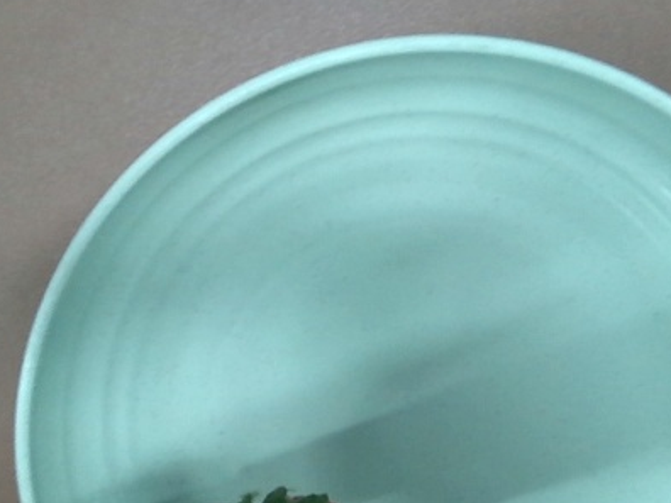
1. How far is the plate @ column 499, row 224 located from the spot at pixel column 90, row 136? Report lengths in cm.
Roughly 10.4 centimetres.
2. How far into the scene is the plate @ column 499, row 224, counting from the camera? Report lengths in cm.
I'd estimate 16.3 centimetres.
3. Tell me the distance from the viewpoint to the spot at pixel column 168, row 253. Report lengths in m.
Roughly 0.156 metres from the viewpoint.
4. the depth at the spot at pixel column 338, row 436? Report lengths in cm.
Somewhere near 17.1 centimetres.
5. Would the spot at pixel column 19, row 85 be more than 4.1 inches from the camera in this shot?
yep
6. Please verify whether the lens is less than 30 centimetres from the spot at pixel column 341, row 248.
yep
